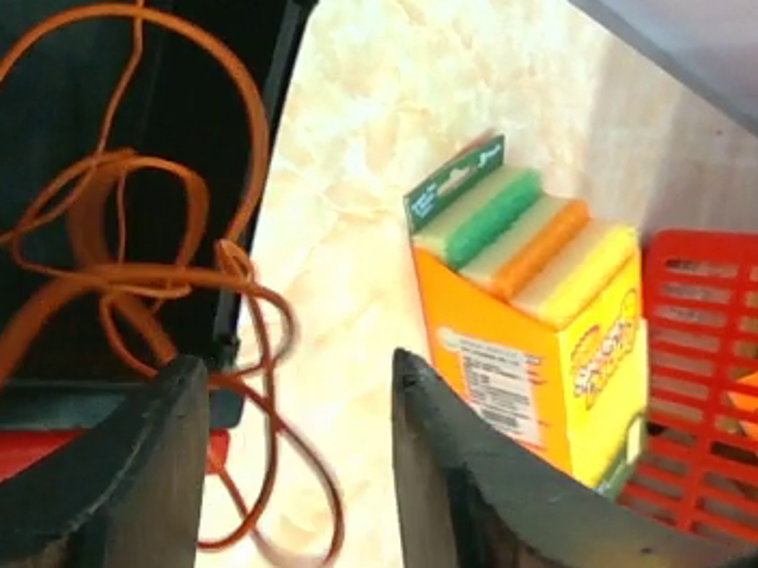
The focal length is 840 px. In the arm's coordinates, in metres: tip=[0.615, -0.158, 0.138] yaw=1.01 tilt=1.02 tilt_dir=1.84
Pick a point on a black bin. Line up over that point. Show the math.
Black bin: pixel (285, 50)
Spot straight below the gripper: (6, 290)
Offset right in the image: about 0.060 m
Offset up in the image: about 0.061 m
Image right, in the arm's axes = (cos(yaw), sin(yaw)) = (cos(1.01), sin(1.01)) = (0.532, 0.847)
Image up, in the arm's axes = (-sin(yaw), cos(yaw)) = (-0.847, 0.532)
Move = offset right * image right + offset up * image up = 0.060 * (0.532, 0.847) + 0.061 * (-0.847, 0.532) = (-0.020, 0.083) m
Target = tip + move = (0.615, -0.158) + (-0.020, 0.083) = (0.595, -0.075) m
Length of the move = sqrt((-0.020)^2 + 0.083^2) = 0.085 m
Lined up to begin with (within 0.02 m)? 0.085 >= 0.02, so no
